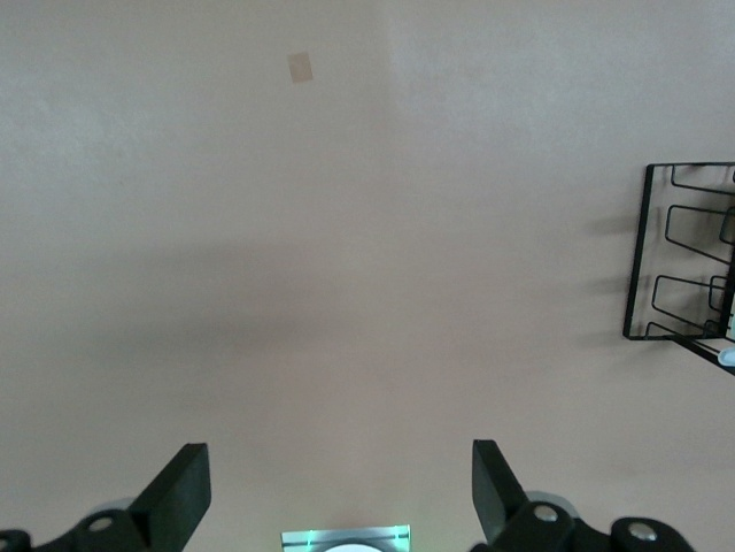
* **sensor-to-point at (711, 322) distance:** 0.580 meters
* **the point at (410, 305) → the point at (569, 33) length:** 0.362 meters
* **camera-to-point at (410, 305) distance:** 0.576 meters
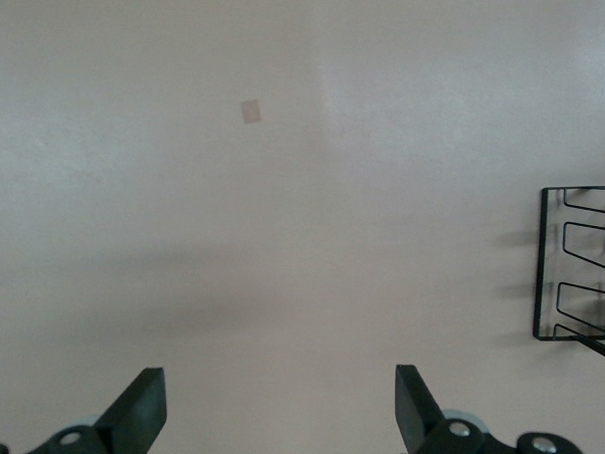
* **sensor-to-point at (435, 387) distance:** 0.588 meters
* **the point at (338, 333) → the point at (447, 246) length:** 0.205 meters
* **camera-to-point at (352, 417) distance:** 0.595 meters
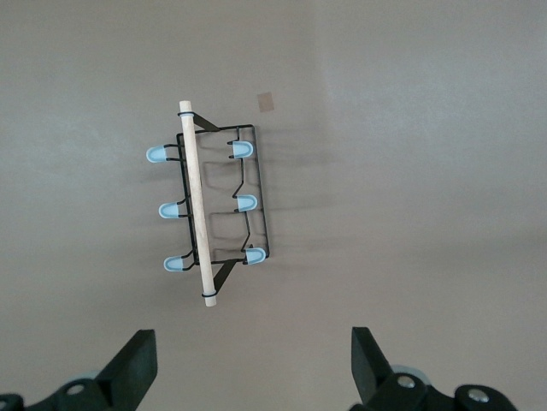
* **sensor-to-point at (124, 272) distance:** 0.594 meters
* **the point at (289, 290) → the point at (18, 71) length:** 0.594 meters
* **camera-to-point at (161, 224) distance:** 0.580 meters
